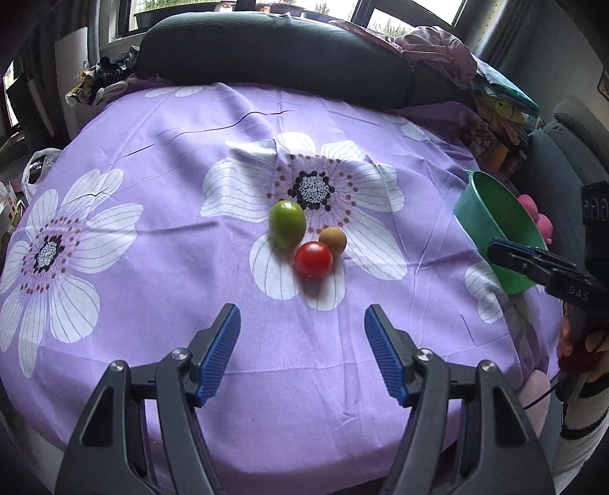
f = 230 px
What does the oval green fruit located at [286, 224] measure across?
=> Approximately 3.2 centimetres.
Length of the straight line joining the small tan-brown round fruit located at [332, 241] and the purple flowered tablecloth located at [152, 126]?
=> They're about 32.1 centimetres apart.
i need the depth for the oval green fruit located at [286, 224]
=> 19.4 centimetres or so.
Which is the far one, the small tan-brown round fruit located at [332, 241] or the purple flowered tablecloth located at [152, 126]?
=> Probably the purple flowered tablecloth.
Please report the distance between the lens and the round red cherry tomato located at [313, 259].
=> 18.3 centimetres.
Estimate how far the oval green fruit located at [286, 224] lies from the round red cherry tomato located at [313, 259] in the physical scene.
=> It comes to 3.8 centimetres.
